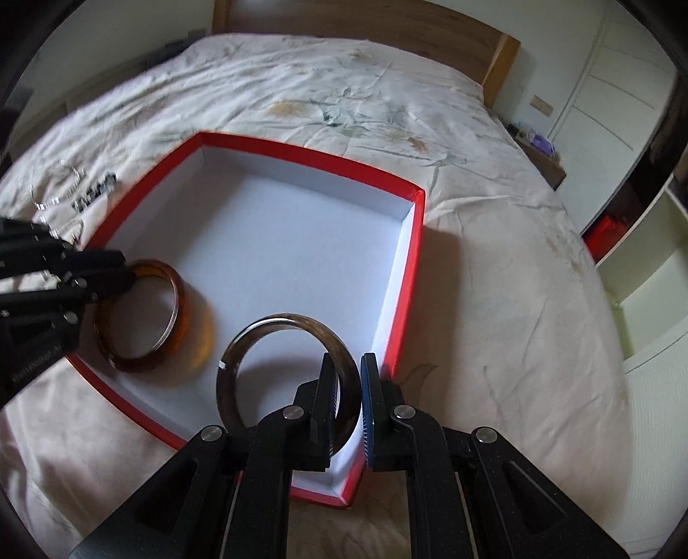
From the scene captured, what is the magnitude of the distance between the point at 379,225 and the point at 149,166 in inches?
9.99

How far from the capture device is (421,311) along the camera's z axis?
0.17 metres

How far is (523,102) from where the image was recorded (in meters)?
1.09

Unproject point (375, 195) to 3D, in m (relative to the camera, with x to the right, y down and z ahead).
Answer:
(0.020, -0.076, 0.198)

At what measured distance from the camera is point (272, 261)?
0.17 meters

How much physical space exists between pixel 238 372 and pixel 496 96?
178.1 cm

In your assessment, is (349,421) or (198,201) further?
(198,201)

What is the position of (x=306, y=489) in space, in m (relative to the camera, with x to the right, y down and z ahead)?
(-0.019, 0.085, 0.091)

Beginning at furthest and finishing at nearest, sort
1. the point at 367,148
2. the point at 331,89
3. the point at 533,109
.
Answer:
the point at 533,109
the point at 331,89
the point at 367,148

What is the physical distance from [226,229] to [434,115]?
53.3 cm

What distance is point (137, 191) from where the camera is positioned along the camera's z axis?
0.455 ft

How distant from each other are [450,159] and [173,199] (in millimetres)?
334

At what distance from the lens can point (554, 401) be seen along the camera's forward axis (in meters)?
0.14

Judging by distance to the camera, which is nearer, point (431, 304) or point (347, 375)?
point (347, 375)

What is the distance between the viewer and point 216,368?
129 mm

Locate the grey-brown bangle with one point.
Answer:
(241, 344)

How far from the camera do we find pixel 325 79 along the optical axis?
485 millimetres

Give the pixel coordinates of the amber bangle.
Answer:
[180, 309]

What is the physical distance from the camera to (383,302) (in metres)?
0.17
